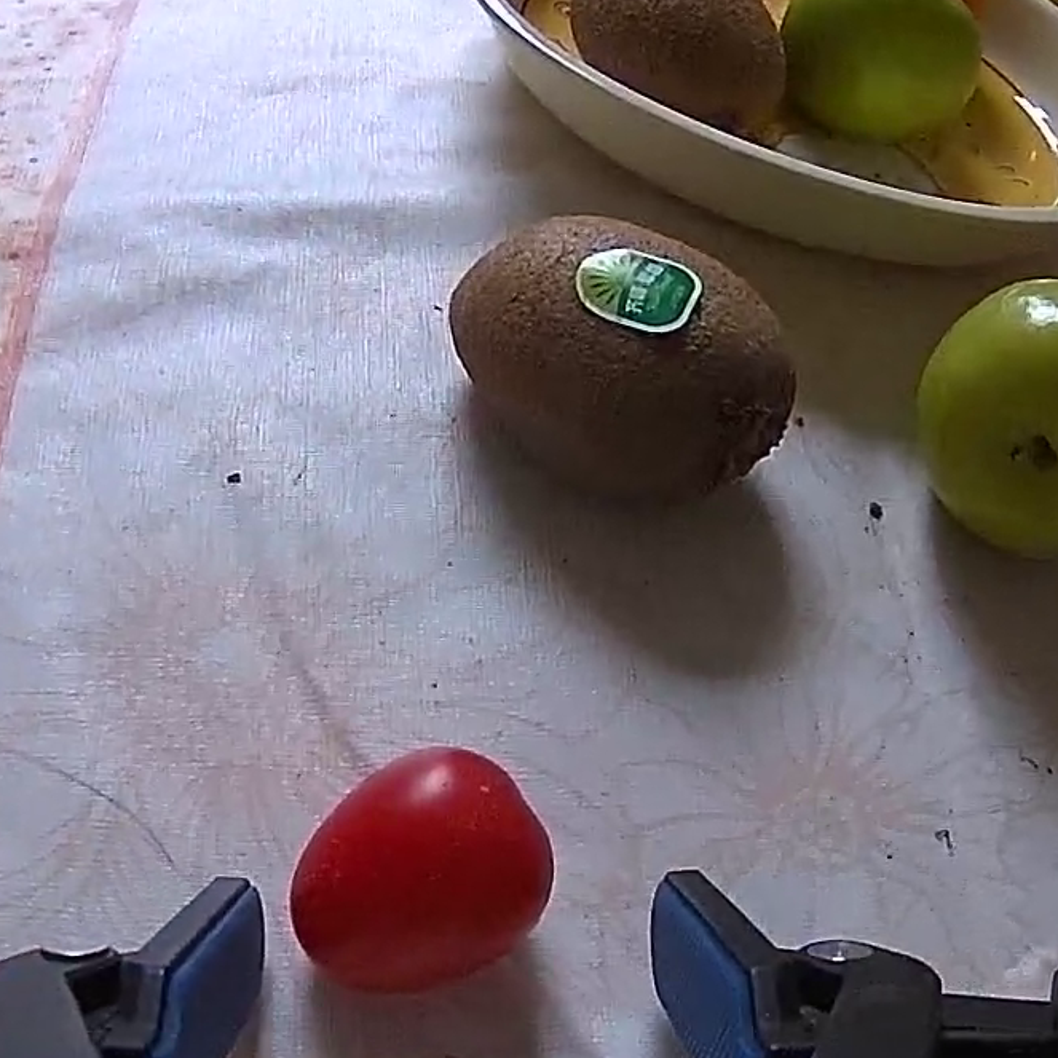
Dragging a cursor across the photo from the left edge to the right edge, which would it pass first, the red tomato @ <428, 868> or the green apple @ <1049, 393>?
the red tomato
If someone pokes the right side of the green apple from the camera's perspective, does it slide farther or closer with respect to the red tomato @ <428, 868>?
closer
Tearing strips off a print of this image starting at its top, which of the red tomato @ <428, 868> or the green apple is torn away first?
the green apple
